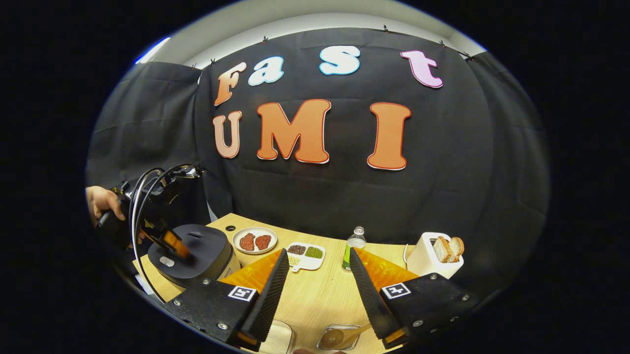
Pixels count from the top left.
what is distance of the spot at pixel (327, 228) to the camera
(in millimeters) ~687mm
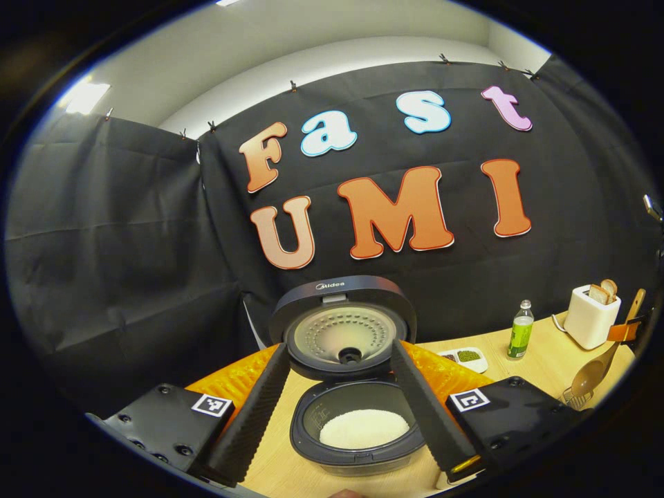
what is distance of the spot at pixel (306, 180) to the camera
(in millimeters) ~810mm
